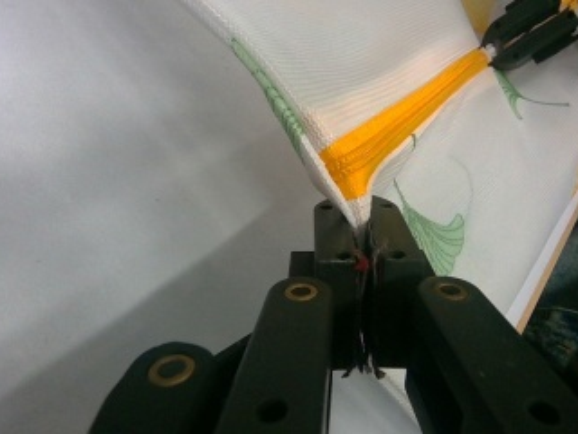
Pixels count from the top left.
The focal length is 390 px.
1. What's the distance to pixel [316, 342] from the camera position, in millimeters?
Pixel [316, 342] sits about 59mm away.
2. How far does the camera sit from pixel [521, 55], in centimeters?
That's 20cm.
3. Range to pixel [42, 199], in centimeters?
It's 10cm away.
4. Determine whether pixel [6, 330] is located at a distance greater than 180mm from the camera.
no
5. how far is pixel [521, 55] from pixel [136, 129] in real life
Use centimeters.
Looks like 19cm.
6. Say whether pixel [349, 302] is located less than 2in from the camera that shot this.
no
